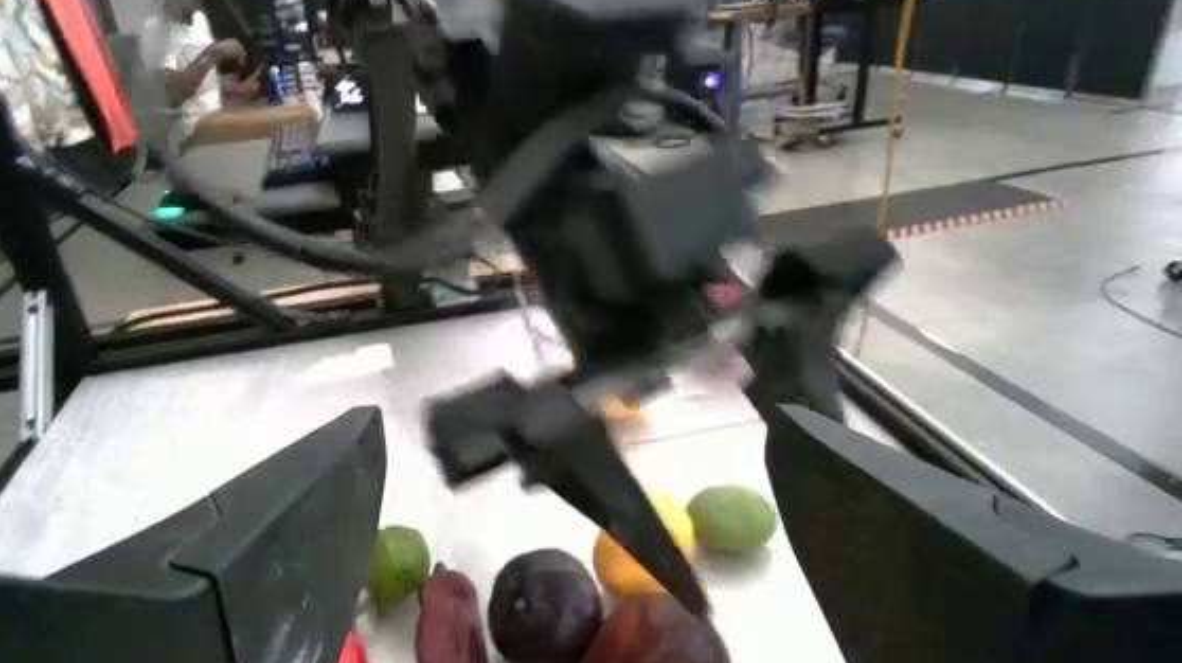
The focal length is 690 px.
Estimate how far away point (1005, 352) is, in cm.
213.0
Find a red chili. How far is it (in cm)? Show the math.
Location: (450, 634)
Edge pixels: (417, 635), (482, 629)
Span in the image = sqrt((482 - 417)**2 + (635 - 629)**2) = 65 px
Physical span ~ 3.6 cm
Distance from the camera = focal length * physical span / span in the image = 690 * 3.6 / 65 = 38.2 cm
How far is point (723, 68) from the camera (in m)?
4.62
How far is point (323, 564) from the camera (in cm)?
8.1
